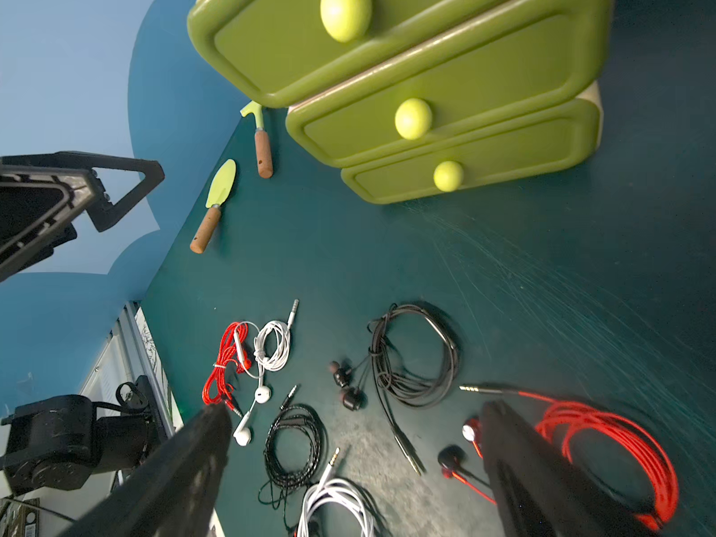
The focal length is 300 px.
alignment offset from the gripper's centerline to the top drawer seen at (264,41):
left by 1.9 in; up by 4.4 in
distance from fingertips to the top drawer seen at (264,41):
7.4 in
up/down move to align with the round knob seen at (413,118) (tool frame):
up by 3.0 in
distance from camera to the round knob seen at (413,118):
7.6 in
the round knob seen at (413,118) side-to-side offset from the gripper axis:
right by 1.6 in
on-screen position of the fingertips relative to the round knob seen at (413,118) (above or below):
below
